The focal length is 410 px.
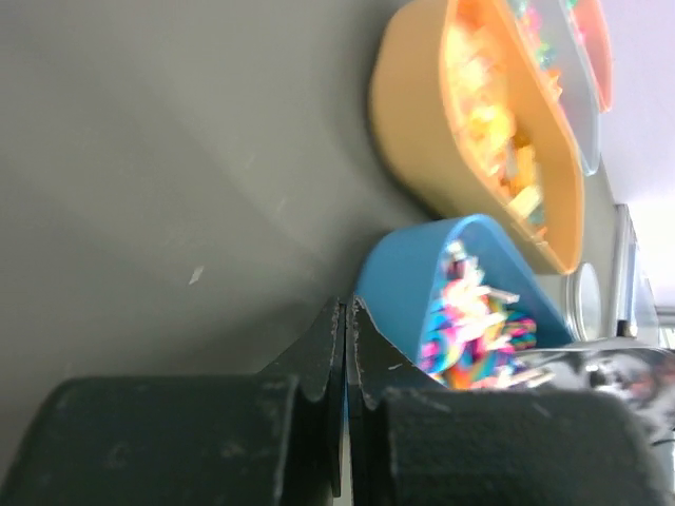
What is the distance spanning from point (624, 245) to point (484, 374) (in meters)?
0.597

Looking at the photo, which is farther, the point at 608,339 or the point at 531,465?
the point at 608,339

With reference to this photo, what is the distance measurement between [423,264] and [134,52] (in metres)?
0.107

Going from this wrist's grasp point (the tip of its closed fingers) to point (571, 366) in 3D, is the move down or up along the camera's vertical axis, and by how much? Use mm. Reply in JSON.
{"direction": "down", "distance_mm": 41}

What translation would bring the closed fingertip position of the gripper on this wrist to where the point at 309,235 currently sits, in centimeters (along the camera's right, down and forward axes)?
(-1.3, -2.6, 0.5)

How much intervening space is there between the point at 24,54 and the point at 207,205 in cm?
5.4

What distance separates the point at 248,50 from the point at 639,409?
27.0 cm

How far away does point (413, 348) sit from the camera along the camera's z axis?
0.125 metres

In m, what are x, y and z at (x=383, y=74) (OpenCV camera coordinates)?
(0.017, -0.075, 0.172)

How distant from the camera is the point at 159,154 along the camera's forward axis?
0.114 metres

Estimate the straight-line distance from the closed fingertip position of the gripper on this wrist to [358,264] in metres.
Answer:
0.029

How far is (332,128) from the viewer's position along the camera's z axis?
16.6 centimetres

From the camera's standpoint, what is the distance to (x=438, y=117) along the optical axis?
15.9cm

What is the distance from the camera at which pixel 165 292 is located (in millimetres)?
113

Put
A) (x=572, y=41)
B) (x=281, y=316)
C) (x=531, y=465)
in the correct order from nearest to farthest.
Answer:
1. (x=531, y=465)
2. (x=281, y=316)
3. (x=572, y=41)

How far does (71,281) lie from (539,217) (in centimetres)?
28.3

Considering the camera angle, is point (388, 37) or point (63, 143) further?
point (388, 37)

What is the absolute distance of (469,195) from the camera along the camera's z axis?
178 millimetres

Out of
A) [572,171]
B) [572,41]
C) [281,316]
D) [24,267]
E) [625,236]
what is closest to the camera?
[24,267]

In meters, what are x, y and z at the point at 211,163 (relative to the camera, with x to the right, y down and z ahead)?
(-0.040, -0.027, 0.125)

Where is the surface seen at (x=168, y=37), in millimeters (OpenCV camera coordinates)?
(-50, -62, 117)

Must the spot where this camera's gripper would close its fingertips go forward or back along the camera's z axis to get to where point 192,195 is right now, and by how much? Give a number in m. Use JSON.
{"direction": "back", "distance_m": 0.029}

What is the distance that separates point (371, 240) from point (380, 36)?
0.323ft

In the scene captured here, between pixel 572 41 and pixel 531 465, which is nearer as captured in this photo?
pixel 531 465

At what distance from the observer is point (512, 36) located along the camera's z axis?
9.45 inches

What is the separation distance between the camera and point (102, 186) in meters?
0.103

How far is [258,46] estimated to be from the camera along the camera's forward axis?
0.463 ft
